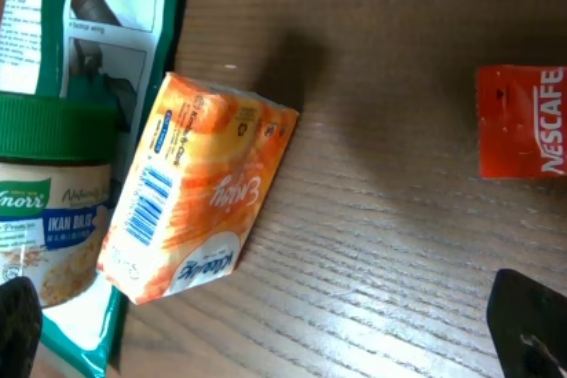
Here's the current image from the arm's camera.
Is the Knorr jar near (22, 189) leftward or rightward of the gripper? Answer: Left.
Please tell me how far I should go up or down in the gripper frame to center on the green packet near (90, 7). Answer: Up 1.8 in.
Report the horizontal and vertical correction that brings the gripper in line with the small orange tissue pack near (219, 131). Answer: Left 0.4 in / up 0.8 in.
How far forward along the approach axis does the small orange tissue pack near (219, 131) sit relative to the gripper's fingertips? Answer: 2.1 in.
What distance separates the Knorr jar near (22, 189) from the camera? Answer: 6.5 in.
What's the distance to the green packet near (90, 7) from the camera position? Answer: 8.5 in.
